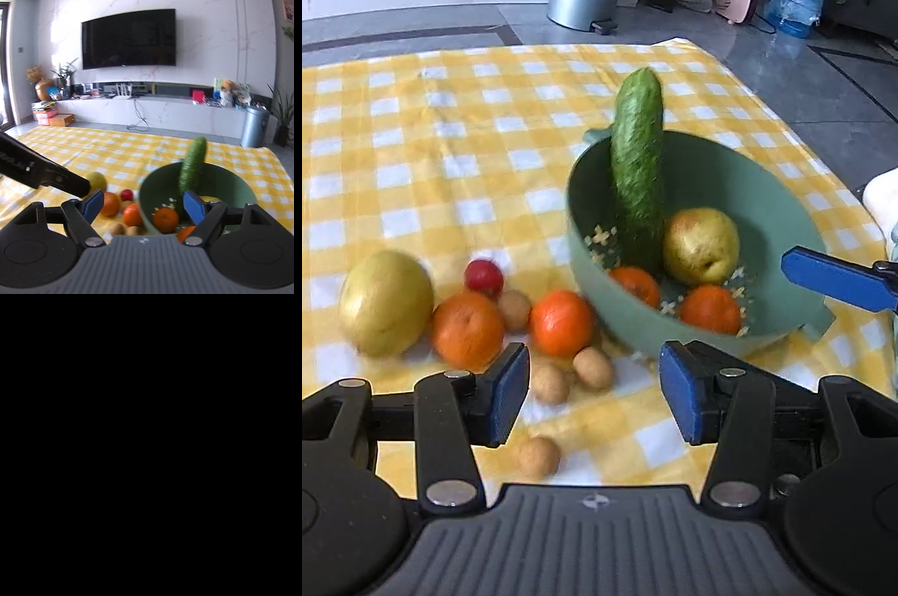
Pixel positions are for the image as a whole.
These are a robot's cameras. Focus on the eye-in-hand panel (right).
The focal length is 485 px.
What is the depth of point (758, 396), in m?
0.090
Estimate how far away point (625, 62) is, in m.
0.631
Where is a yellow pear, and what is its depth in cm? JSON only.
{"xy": [701, 244], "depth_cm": 34.5}
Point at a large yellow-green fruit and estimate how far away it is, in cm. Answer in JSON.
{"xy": [387, 302], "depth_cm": 26.1}
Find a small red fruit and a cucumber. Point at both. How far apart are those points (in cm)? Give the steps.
Small red fruit: pixel (484, 277), depth ≈ 32.6 cm
Cucumber: pixel (638, 169), depth ≈ 34.2 cm
Offset in the image plane ≈ 13.1 cm
Depth offset = 34.2 - 32.6 = 1.6 cm
Straight-line distance = sqrt(offset in the image plane^2 + depth offset^2) = sqrt(13.1^2 + 1.6^2) = 13.2 cm
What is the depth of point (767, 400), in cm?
8.7
